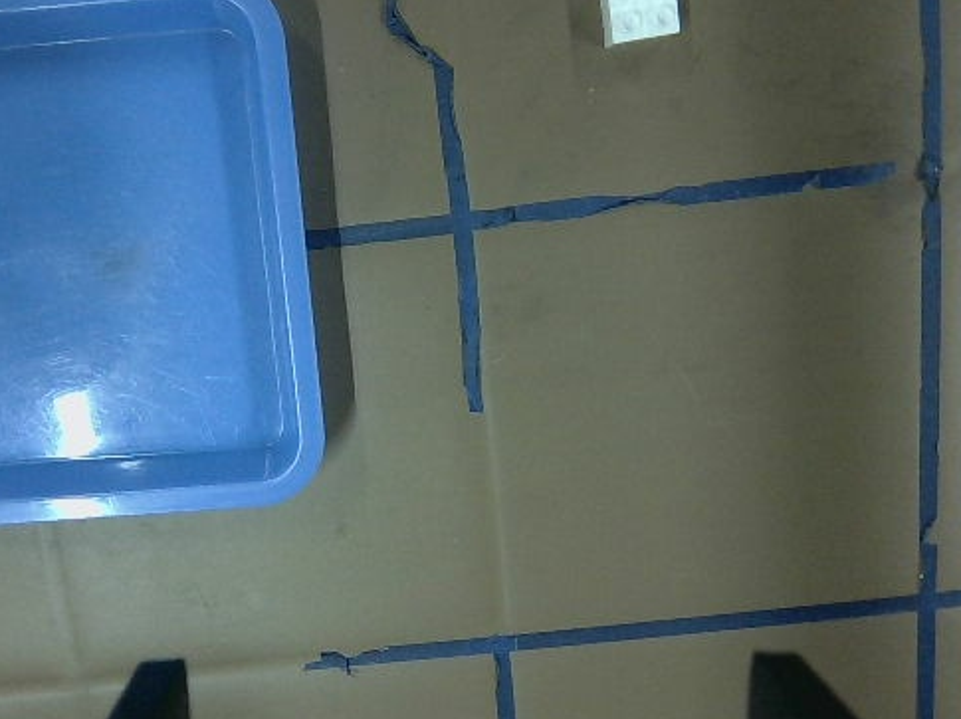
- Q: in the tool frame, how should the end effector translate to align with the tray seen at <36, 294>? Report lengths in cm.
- 20.2 cm left and 5.5 cm up to line up with the tray seen at <36, 294>.
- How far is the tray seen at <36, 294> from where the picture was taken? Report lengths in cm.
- Approximately 48.3 cm.
